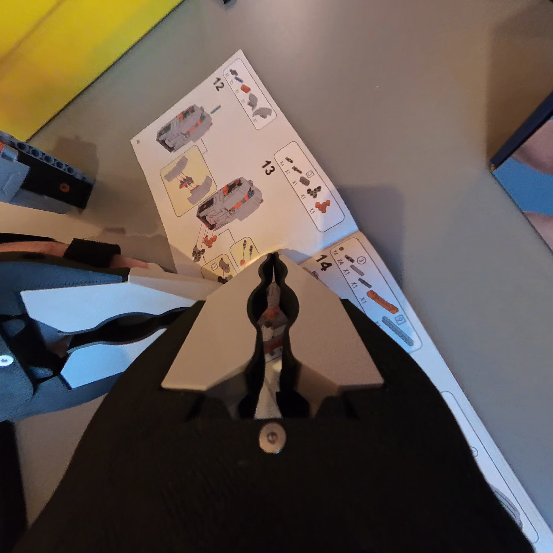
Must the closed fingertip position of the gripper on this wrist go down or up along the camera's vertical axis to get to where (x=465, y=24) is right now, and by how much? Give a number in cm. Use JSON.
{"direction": "up", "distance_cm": 14.7}

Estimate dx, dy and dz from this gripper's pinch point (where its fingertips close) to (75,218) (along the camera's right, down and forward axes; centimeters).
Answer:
(-19.2, -4.3, 7.1)

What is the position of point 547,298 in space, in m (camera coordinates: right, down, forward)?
(0.139, 0.011, 0.119)

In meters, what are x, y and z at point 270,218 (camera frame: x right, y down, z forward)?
(-0.004, -0.041, 0.163)

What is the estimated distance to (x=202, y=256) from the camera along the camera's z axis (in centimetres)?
17.7

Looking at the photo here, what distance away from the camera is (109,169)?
0.220 meters

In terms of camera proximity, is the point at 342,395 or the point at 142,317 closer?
the point at 342,395

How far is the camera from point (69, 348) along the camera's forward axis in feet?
0.396

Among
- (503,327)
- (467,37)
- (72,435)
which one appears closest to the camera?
(503,327)

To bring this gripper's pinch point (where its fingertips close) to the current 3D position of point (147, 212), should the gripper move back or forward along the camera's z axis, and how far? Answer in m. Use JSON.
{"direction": "forward", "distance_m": 0.047}

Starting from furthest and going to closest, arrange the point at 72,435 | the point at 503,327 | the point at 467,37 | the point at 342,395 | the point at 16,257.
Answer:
the point at 72,435
the point at 467,37
the point at 503,327
the point at 16,257
the point at 342,395

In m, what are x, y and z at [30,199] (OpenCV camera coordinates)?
(-0.198, -0.062, 0.187)

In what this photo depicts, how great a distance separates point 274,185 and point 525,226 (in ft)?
0.479

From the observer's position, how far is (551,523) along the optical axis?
0.353 feet

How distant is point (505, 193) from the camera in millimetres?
130

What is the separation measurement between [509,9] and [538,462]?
255 millimetres

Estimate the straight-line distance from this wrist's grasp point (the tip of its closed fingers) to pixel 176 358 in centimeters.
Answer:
9.4

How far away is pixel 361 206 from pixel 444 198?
4.7cm

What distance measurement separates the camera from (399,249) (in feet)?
0.465

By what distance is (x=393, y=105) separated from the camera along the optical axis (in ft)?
0.505

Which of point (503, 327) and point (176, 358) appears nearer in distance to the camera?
point (176, 358)

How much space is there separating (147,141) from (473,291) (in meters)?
0.273

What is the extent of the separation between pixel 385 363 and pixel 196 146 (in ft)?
0.675

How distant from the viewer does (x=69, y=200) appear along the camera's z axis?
210 millimetres

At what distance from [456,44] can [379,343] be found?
7.89 inches

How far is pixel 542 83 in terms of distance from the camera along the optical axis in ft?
0.432

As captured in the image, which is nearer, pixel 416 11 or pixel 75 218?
pixel 416 11
